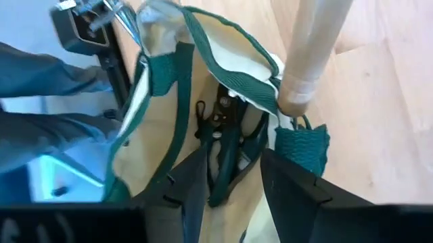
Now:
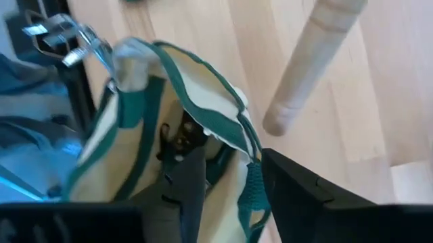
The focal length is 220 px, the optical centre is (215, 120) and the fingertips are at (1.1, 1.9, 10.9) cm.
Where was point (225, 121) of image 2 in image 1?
[255, 83]
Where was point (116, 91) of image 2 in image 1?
[146, 62]
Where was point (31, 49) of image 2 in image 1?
[74, 39]
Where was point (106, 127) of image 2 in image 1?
[140, 98]
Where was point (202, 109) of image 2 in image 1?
[230, 71]
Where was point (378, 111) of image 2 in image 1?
out of view
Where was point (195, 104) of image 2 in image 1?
[222, 67]
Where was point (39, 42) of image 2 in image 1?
[79, 30]
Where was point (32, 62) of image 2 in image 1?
[76, 53]
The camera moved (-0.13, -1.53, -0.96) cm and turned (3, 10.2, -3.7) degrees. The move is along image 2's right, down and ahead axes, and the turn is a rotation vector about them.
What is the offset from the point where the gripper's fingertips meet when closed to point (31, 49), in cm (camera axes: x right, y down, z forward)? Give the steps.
In image 1: (74, 39)
Lens distortion: small
Corrected for the turn = (74, 39) rotated by (-3, -10.2, 3.7) degrees = (21, 30)
Shift in y = 30 − 49 = -19 px
Pixels from centre = 30 − 120 = -90 px
Depth = (focal length × move down − pixels from centre × move ahead) ÷ shift = (220 × (-1.53) − (-90) × (-0.96)) ÷ (-19) = (-336.6 − 86.4) ÷ (-19) = -423 ÷ (-19) = 22.3 cm
Right of the camera ≈ -18.9 cm
Down from the camera ≈ -7.3 cm
Offset = (right, down, depth) − fingertips = (-18.9, -7.3, 22.3) − (1.1, 1.9, 10.9) = (-20.0, -9.2, 11.4) cm
Is that point where the fingertips would close? no
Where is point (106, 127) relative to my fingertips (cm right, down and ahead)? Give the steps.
In image 1: (140, 98)
Lens distortion: small
Corrected for the turn = (140, 98) rotated by (-3, -10.2, 3.7) degrees = (95, 102)
Shift in y = 102 − 127 = -25 px
Pixels from centre = 102 − 120 = -18 px
Depth = (focal length × move down − pixels from centre × move ahead) ÷ shift = (220 × (-1.53) − (-18) × (-0.96)) ÷ (-25) = (-336.6 − 17.28) ÷ (-25) = -353.88 ÷ (-25) = 14.2 cm
Right of the camera = (x − centre x) × depth ÷ focal length = (106 − 215) × 14.2 ÷ 220 = -7.0 cm
Down from the camera = (y − centre y) × depth ÷ focal length = (127 − 120) × 14.2 ÷ 220 = 0.5 cm
Offset = (right, down, depth) − fingertips = (-7.0, 0.5, 14.2) − (1.1, 1.9, 10.9) = (-8.1, -1.4, 3.3) cm
Is that point where the fingertips would close? no
